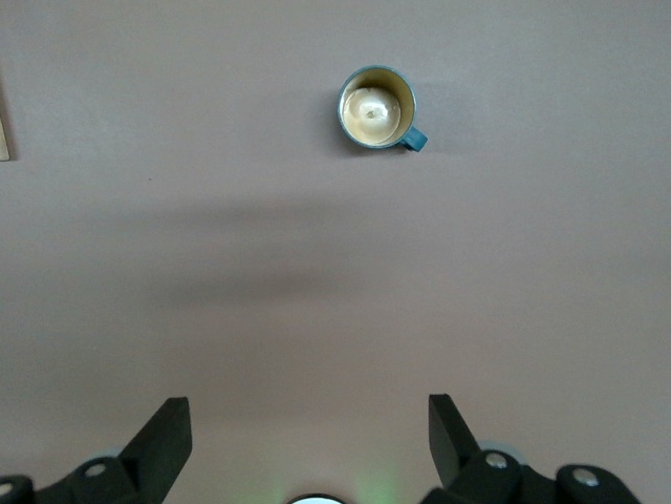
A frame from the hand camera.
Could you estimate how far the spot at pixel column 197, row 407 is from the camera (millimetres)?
626mm
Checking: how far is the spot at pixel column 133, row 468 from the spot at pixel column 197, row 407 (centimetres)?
56.7cm
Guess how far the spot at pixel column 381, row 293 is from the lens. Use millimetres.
568mm
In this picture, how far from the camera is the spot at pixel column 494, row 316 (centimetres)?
57.0cm
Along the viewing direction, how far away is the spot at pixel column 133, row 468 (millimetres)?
113mm
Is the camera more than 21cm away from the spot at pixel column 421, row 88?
yes
